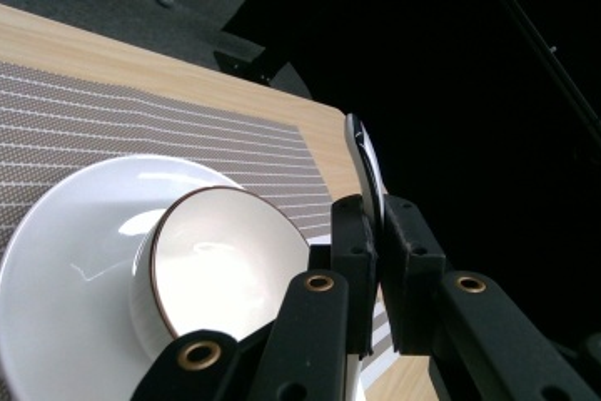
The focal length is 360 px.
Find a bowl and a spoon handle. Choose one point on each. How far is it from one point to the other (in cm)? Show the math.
Bowl: pixel (219, 258), depth ~ 23.6 cm
Spoon handle: pixel (364, 167), depth ~ 9.5 cm
Offset in the image plane ~ 9.6 cm
Depth offset = 23.6 - 9.5 = 14.1 cm
Total distance = sqrt(offset in the image plane**2 + depth offset**2) = sqrt(9.6**2 + 14.1**2) = 17.1 cm
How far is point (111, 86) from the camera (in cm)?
28.0
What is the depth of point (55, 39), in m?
0.27
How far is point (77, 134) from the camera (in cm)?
24.0
